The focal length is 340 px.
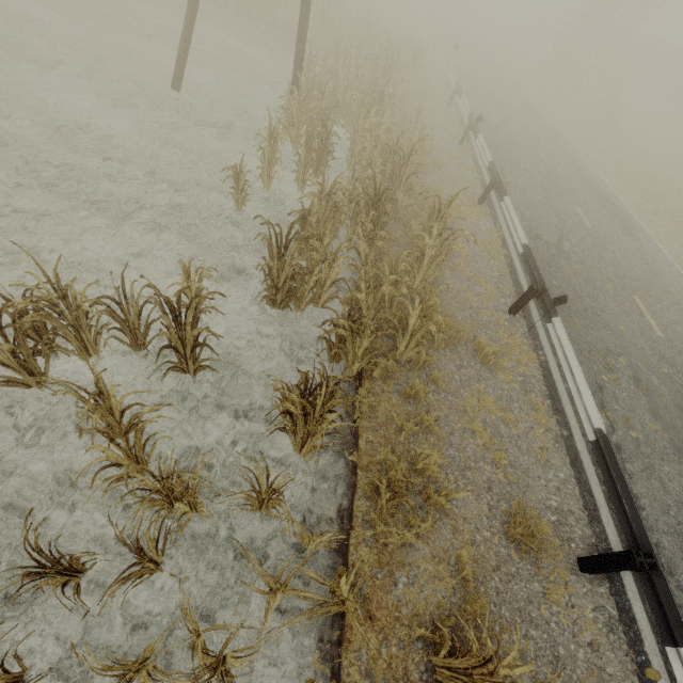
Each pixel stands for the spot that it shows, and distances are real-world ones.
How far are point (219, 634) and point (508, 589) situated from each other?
138 inches

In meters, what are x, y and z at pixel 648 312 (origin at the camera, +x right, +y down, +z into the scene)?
(8.30, -0.79, 9.23)

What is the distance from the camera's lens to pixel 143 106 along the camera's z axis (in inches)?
395

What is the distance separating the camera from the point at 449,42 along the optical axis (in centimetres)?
2988

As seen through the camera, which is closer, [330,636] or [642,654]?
[330,636]

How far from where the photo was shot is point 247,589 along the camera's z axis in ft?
13.0

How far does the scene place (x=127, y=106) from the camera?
9.80 metres

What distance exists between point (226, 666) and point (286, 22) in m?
27.4

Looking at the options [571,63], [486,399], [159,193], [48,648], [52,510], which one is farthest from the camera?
[571,63]

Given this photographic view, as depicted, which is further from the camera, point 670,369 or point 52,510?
point 670,369

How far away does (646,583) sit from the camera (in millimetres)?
4176

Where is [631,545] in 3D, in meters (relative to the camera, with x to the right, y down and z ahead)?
(3.76, 2.66, 4.44)

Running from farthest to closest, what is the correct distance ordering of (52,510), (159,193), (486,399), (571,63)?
(571,63) > (159,193) > (486,399) > (52,510)

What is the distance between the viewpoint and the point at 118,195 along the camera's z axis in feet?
24.3

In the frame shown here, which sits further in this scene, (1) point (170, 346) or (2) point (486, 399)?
(2) point (486, 399)

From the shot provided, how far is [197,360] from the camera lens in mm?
5145

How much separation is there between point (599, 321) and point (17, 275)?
471 inches

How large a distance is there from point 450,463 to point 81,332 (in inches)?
217

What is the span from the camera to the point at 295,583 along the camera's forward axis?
4094 millimetres

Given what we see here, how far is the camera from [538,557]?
4.25 meters

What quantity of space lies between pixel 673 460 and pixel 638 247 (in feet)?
30.6

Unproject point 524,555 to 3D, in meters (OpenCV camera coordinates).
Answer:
(2.46, 2.88, 4.60)
